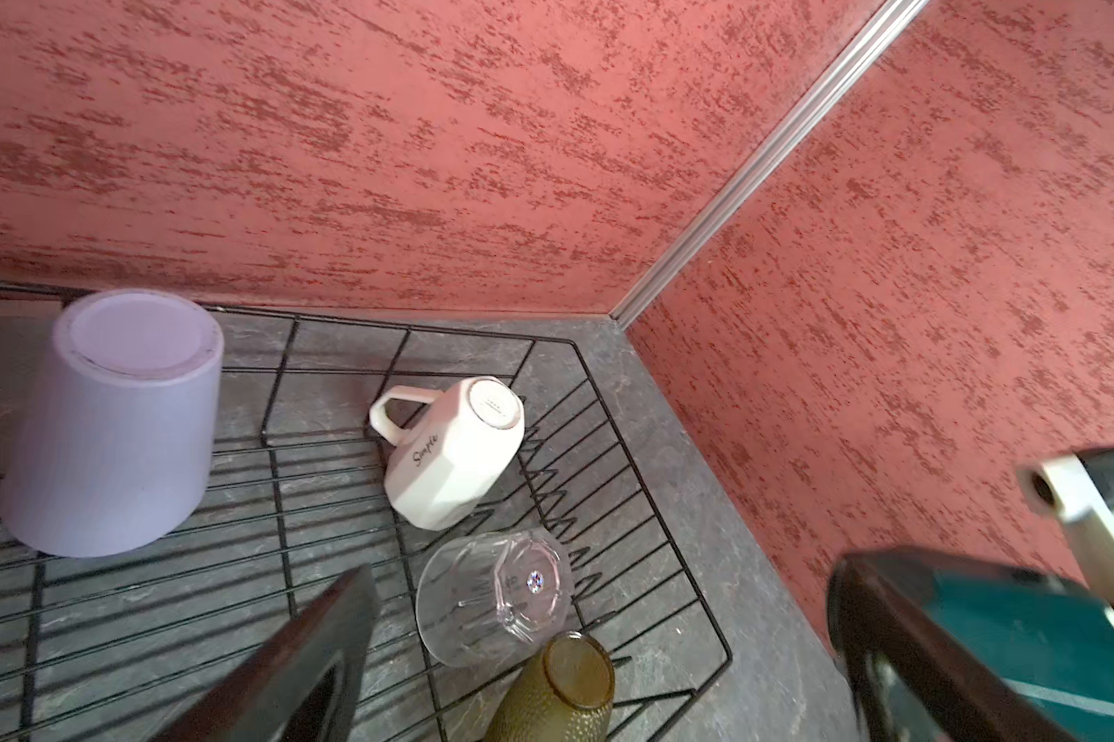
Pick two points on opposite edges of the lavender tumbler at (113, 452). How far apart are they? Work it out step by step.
True size ≈ 14.6 cm
Endpoints: (83, 556), (160, 292)
Size in the image = √((160 − 83)² + (556 − 292)²) = 275 px
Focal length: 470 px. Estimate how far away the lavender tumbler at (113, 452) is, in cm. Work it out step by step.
Depth = focal length × true size ÷ size in the image = 470 × 14.6 ÷ 275 = 25.0 cm
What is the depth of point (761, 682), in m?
0.568
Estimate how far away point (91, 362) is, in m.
0.209
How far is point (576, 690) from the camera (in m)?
0.282
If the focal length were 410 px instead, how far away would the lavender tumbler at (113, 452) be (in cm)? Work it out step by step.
Depth = focal length × true size ÷ size in the image = 410 × 14.6 ÷ 275 = 21.8 cm
